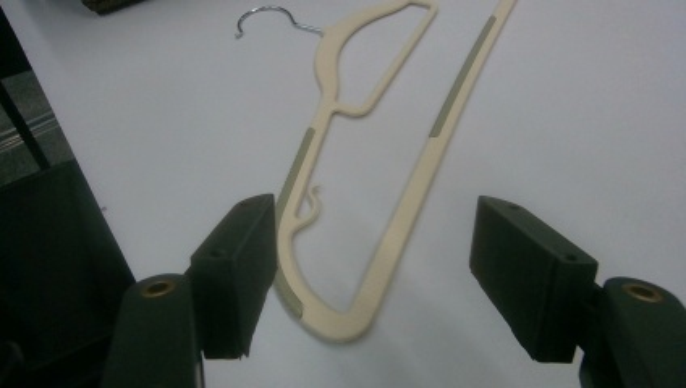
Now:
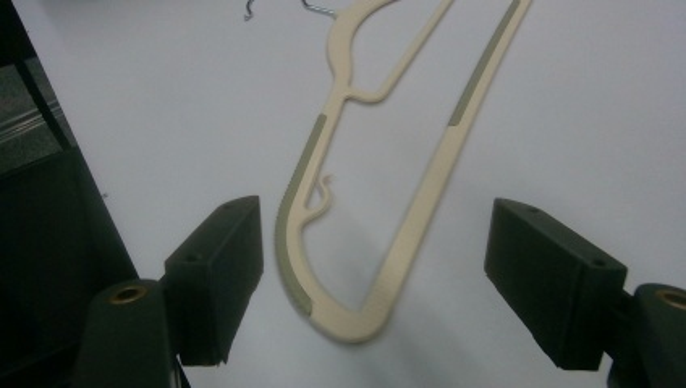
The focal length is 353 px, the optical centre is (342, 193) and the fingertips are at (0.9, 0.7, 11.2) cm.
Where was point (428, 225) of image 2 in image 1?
[411, 229]
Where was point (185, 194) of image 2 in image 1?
[181, 206]
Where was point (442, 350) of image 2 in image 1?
[424, 346]
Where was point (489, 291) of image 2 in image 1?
[470, 290]
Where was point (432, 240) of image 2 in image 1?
[416, 243]
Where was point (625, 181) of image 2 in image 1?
[596, 182]
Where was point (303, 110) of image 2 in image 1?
[292, 123]
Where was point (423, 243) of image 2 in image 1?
[407, 246]
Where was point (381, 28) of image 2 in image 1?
[366, 44]
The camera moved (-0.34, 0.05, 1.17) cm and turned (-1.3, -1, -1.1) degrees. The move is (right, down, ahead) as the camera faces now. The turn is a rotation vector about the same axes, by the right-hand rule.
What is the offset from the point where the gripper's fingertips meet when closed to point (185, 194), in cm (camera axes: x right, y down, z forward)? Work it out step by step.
Same point in image 1: (181, 206)
Lens distortion: small
Corrected for the turn = (181, 206) rotated by (1.3, 1, 1.1) degrees = (188, 195)
Disparity in x = 188 − 185 = 3 px, too small to triangulate
Estimated depth ≈ 19.5 cm
Right of the camera = (x − centre x) × depth ÷ focal length = (185 − 342) × 19.5 ÷ 353 = -8.7 cm
Down from the camera = (y − centre y) × depth ÷ focal length = (194 − 193) × 19.5 ÷ 353 = 0.1 cm
From the fingertips = (right, down, depth) − fingertips = (-8.7, 0.1, 19.5) − (0.9, 0.7, 11.2) = (-9.6, -0.6, 8.3) cm
Between the fingers? no
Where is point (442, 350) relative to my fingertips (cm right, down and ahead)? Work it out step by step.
Same point in image 1: (424, 346)
Lens distortion: small
Corrected for the turn = (424, 346) rotated by (1.3, 1, 1.1) degrees = (427, 339)
Disparity in x = 427 − 442 = -15 px
Pixels from centre = 427 − 342 = 85 px
Depth = (focal length × move right − pixels from centre × move ahead) ÷ disparity = (353 × (-0.34) − 85 × 1.17) ÷ (-15) = (-120.02 − 99.45) ÷ (-15) = -219.47 ÷ (-15) = 14.6 cm
Right of the camera = (x − centre x) × depth ÷ focal length = (442 − 342) × 14.6 ÷ 353 = 4.1 cm
Down from the camera = (y − centre y) × depth ÷ focal length = (350 − 193) × 14.6 ÷ 353 = 6.5 cm
From the fingertips = (right, down, depth) − fingertips = (4.1, 6.5, 14.6) − (0.9, 0.7, 11.2) = (3.2, 5.8, 3.4) cm
Between the fingers? no
